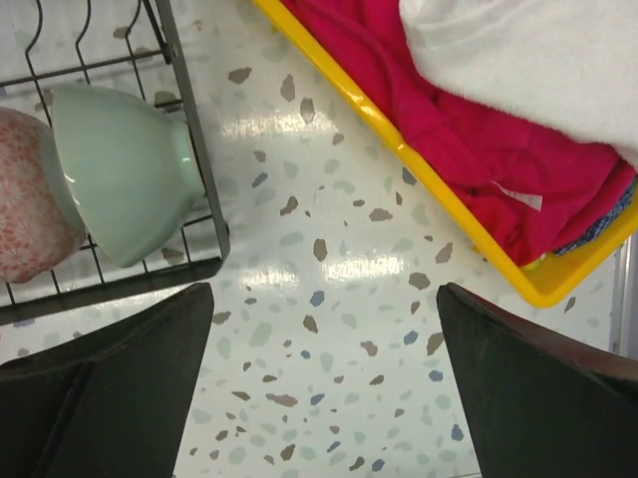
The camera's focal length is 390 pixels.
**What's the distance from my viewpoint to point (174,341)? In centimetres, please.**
approx. 11.4 centimetres

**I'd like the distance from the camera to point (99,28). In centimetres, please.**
approx. 29.6 centimetres

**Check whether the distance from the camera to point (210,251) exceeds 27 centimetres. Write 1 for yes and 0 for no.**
1

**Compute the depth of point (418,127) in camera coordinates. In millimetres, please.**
approx. 268 millimetres

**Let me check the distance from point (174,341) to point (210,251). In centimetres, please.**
approx. 23.7 centimetres

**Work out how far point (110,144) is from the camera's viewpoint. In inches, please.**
approx. 8.4 inches

